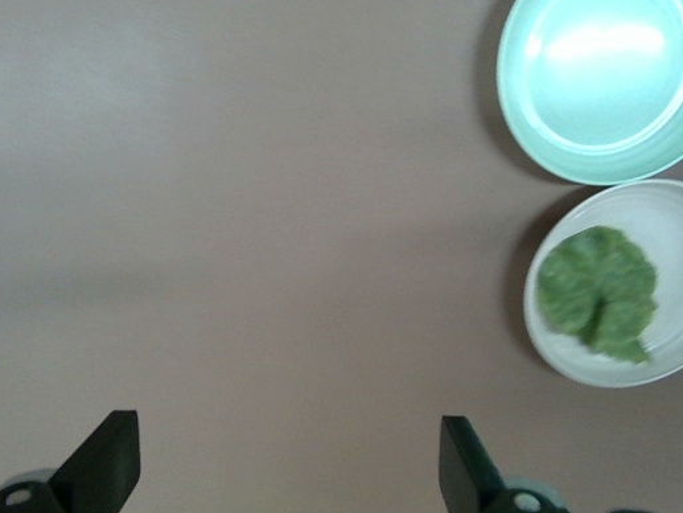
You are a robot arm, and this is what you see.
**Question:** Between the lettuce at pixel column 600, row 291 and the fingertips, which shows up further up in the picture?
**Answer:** The lettuce at pixel column 600, row 291

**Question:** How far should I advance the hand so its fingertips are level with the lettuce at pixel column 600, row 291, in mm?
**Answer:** 304mm

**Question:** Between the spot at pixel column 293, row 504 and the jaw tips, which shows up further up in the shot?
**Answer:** The jaw tips

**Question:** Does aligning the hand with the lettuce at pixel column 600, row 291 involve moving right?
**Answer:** Yes

